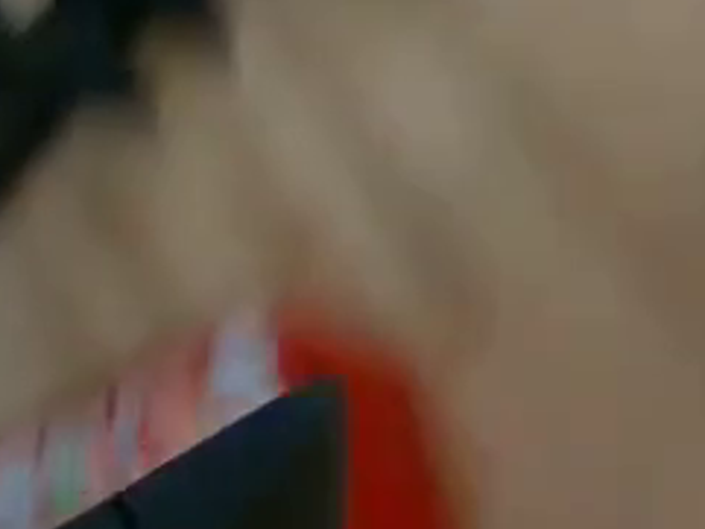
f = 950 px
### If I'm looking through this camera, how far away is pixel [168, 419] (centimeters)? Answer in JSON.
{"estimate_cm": 39.1}

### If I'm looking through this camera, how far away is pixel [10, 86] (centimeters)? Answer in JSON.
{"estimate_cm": 29.8}

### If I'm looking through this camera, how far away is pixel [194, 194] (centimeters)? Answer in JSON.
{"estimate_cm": 55.1}

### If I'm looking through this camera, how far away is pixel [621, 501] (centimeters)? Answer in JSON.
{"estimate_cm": 35.3}

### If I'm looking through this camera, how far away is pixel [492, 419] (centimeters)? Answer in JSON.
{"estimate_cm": 39.6}

